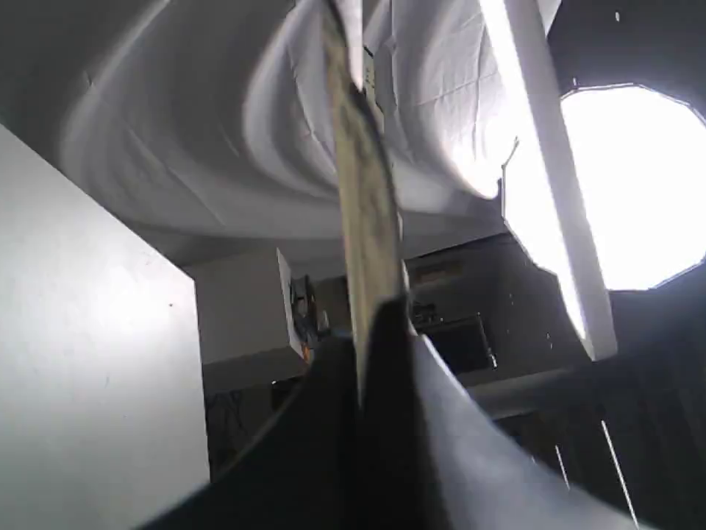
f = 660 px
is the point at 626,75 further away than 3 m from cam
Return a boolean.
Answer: true
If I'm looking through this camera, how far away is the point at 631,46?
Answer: 4.44 m
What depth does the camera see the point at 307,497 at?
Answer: 0.07 m
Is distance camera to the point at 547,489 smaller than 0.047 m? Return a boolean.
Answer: false
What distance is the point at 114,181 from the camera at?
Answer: 2.00 m
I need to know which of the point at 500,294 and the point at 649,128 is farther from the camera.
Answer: the point at 500,294
